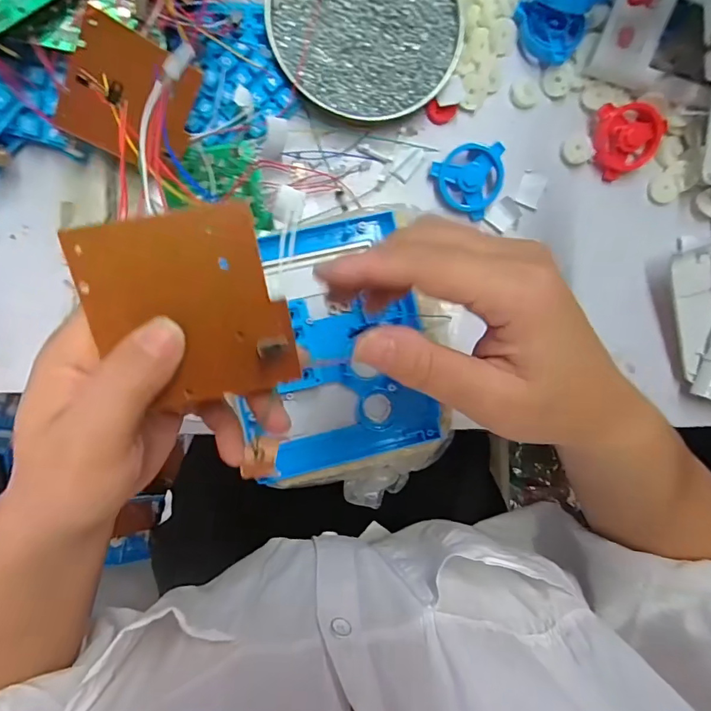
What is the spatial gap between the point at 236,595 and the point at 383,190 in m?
0.299

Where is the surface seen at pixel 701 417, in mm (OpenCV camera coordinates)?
(290, 53, 389)

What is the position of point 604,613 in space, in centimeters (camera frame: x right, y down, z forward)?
(16.0, 16.7, 30.0)

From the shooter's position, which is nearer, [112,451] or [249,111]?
[112,451]

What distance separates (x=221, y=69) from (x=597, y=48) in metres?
0.279

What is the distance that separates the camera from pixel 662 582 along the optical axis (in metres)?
0.271

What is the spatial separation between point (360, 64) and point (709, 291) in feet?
1.051

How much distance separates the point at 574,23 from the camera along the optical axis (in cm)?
35.2

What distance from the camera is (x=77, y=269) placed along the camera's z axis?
0.566ft

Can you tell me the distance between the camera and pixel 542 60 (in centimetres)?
36.1

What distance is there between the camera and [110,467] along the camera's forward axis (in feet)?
0.588

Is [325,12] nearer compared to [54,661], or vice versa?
[54,661]

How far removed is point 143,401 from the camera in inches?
6.91

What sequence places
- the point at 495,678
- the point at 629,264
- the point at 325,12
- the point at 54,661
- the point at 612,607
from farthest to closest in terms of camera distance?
the point at 629,264 → the point at 325,12 → the point at 612,607 → the point at 54,661 → the point at 495,678

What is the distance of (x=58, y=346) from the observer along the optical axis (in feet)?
0.585

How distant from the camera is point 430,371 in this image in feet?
0.573

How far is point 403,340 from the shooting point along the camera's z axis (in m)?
0.174

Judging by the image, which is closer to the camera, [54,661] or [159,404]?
[159,404]

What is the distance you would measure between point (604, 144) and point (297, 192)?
242 millimetres

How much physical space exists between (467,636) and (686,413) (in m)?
0.283

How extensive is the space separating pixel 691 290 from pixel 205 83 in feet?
1.291

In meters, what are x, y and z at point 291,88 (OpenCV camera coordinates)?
(-0.046, -0.193, 0.338)

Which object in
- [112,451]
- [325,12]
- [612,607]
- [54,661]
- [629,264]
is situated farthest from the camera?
[629,264]
